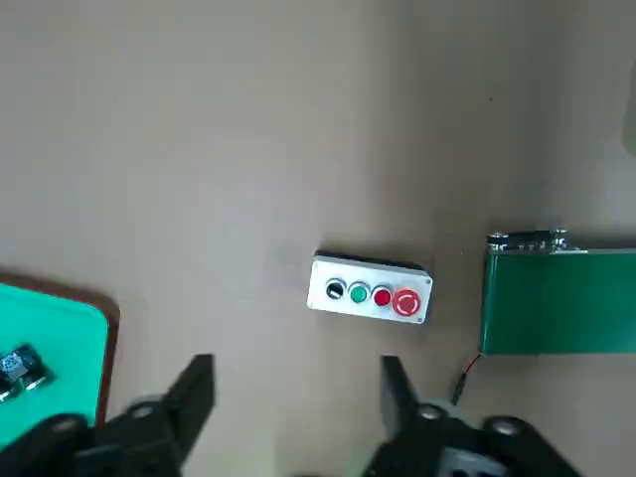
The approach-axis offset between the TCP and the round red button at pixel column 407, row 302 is 36.3 centimeters.
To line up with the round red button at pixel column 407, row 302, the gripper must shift right.
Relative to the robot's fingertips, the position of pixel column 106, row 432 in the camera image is lower.
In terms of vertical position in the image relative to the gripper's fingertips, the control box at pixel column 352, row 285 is further up.
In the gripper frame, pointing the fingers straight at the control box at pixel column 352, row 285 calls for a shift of 4.7 centimeters to the right and 5.5 centimeters down.
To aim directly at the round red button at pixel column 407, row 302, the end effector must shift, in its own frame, down.
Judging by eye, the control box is 53.6 centimeters from the camera.
